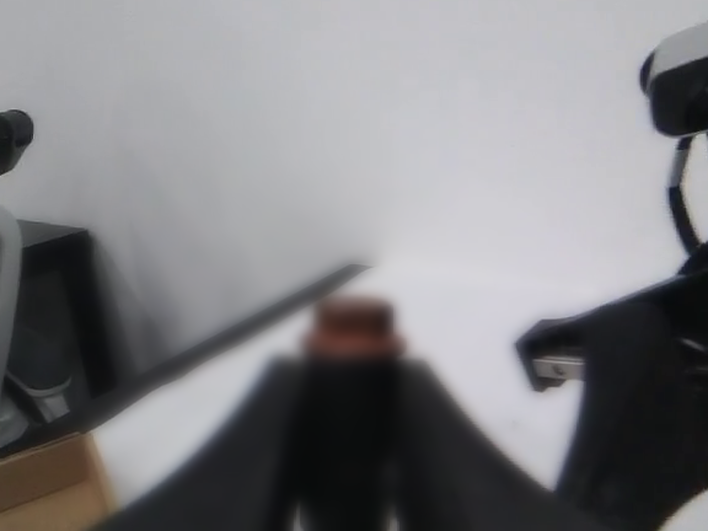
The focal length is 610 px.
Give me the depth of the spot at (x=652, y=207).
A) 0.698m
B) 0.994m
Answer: A
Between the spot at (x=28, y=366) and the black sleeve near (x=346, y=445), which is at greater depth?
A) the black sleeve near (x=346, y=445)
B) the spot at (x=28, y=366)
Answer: B
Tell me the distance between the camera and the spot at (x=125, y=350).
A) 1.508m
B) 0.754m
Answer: A
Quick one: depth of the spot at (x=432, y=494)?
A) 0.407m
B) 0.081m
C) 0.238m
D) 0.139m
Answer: B
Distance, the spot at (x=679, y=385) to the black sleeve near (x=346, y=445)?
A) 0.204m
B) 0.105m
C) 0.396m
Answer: B
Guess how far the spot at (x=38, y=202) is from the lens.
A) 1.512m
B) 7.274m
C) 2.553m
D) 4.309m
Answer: A
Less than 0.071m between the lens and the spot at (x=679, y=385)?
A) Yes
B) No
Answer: B
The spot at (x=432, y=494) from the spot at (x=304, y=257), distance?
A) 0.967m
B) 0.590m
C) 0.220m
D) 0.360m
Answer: A
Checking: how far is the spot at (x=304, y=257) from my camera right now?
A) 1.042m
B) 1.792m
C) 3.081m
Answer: A
